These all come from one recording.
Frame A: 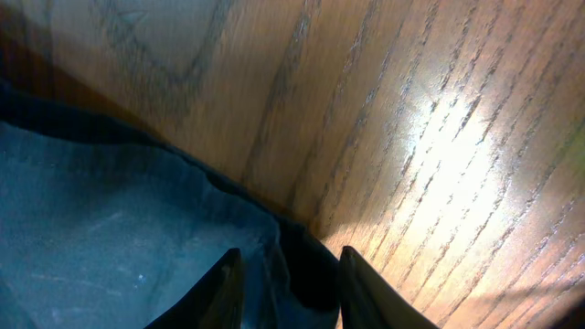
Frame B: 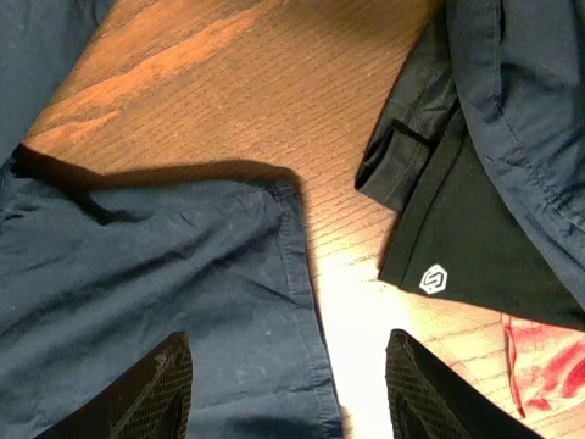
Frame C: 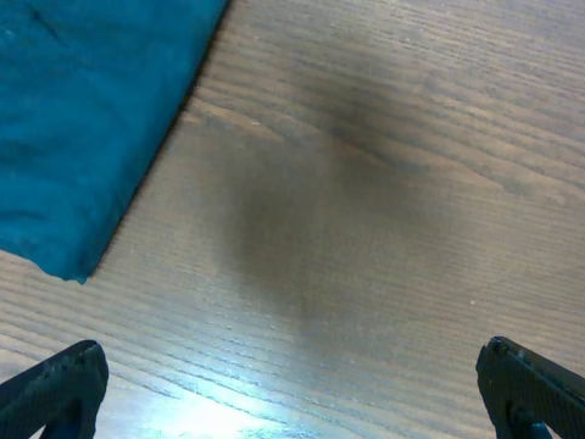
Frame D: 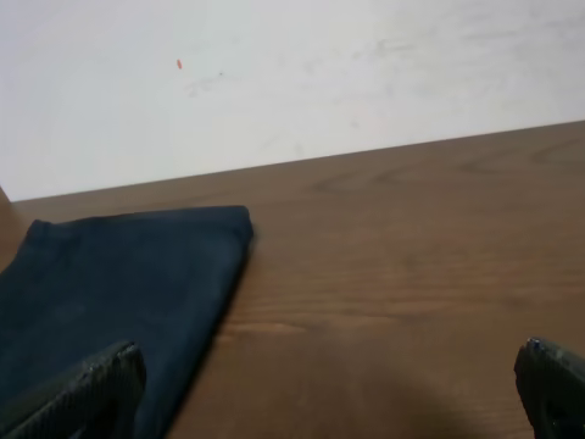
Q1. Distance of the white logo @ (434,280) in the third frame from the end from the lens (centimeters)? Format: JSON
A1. {"estimate_cm": 24.7}

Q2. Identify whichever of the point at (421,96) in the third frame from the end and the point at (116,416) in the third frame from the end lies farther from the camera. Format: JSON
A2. {"estimate": "point at (421,96) in the third frame from the end"}

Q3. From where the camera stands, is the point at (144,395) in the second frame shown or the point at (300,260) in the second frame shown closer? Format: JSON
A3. {"estimate": "point at (144,395) in the second frame shown"}

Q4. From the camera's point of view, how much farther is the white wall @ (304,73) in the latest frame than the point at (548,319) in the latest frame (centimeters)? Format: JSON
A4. {"estimate_cm": 26.3}

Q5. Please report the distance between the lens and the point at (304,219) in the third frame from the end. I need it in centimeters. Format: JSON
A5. {"estimate_cm": 26.1}

